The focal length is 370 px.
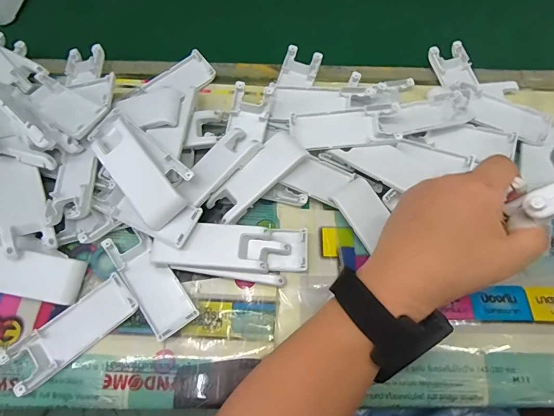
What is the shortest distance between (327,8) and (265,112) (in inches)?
13.96

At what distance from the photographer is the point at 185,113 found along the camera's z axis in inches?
14.29

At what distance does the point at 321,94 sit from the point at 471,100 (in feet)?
0.523

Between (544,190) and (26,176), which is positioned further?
(26,176)

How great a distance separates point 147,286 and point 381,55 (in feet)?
1.858

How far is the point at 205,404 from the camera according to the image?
0.987 feet

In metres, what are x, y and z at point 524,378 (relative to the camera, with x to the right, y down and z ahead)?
(0.207, 0.142, 0.312)

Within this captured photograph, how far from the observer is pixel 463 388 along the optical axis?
0.311 meters

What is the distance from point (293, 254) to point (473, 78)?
28.9 centimetres

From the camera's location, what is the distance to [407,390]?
30.9 centimetres

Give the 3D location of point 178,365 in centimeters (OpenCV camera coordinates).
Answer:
(-8.1, 13.0, 30.7)

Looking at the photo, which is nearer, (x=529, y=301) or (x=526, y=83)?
(x=529, y=301)

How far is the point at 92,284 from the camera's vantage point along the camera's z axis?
0.335 metres

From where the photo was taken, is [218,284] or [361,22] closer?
[218,284]

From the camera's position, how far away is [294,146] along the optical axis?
35.2 centimetres

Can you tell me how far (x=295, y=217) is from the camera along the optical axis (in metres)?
0.364

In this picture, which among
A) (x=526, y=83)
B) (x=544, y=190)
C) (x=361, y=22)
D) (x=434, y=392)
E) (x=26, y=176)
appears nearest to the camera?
(x=544, y=190)

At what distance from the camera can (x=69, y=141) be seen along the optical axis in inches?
13.88

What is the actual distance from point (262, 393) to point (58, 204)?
236 millimetres

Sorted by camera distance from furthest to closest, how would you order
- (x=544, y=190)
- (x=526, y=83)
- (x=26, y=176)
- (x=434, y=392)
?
(x=526, y=83)
(x=26, y=176)
(x=434, y=392)
(x=544, y=190)

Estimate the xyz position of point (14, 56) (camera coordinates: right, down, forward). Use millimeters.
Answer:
(-276, -160, 393)

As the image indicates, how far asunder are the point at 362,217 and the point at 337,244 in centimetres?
3.6

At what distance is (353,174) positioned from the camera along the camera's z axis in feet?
1.208
